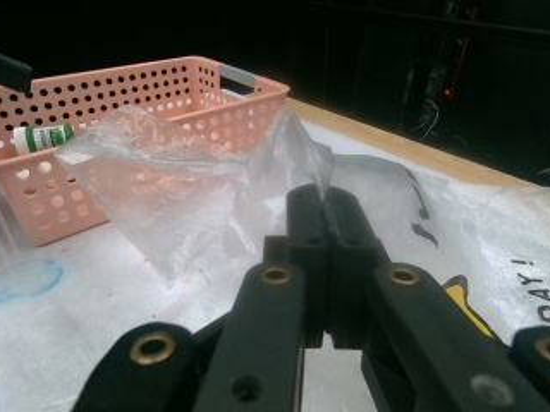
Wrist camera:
Operator: i need the depth for the plastic bag at (543, 249)
Robot: About 27.8 centimetres.
Operator: Estimate the distance between the camera and point (57, 261).
Robot: Roughly 29.8 centimetres.
Operator: the depth at point (110, 18)?
Robot: Point (110, 18) sits about 108.0 centimetres away.
Operator: Please compute the straight-line distance between the plastic bag at (543, 249) and point (110, 18).
Robot: 119.5 centimetres or so.
Operator: What's the distance from my viewpoint to point (59, 57)?
Robot: Its depth is about 101.3 centimetres.
Operator: distance point (59, 57) and point (195, 40)
Robot: That's roughly 49.1 centimetres.
Operator: does point (488, 50) sit closer to the lens than point (195, 40) does
True or false?
Robot: False
